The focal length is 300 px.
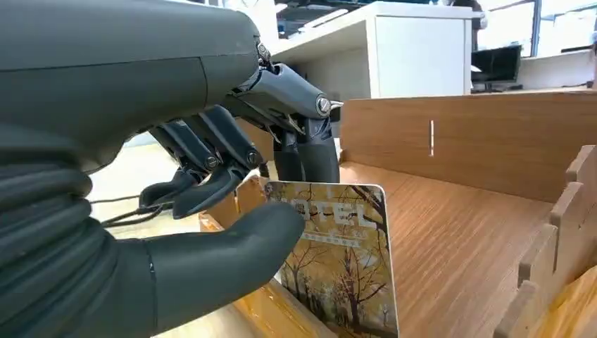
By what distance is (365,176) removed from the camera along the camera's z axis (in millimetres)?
263

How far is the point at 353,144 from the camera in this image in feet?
0.939

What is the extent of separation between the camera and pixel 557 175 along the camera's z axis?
0.159 m

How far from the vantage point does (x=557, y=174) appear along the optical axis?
0.158 m

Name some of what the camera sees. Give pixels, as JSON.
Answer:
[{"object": "card", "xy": [338, 270]}, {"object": "box floor", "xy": [451, 239]}]

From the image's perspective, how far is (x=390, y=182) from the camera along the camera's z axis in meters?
0.244
